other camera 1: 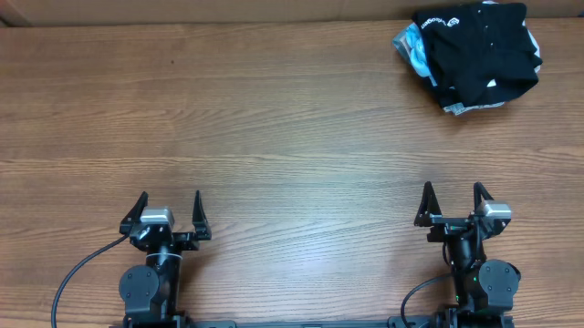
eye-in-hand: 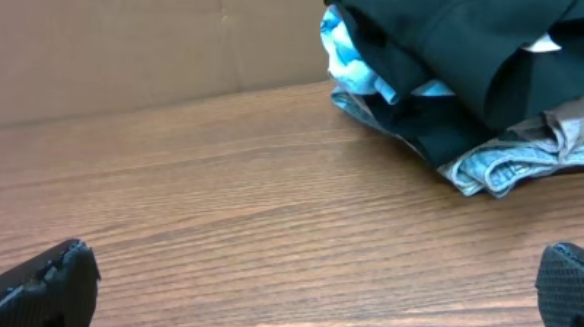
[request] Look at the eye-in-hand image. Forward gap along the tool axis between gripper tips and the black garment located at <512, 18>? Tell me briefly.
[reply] 249 millimeters ahead.
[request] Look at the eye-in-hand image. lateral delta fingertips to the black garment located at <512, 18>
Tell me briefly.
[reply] Looks like 134 millimeters right.
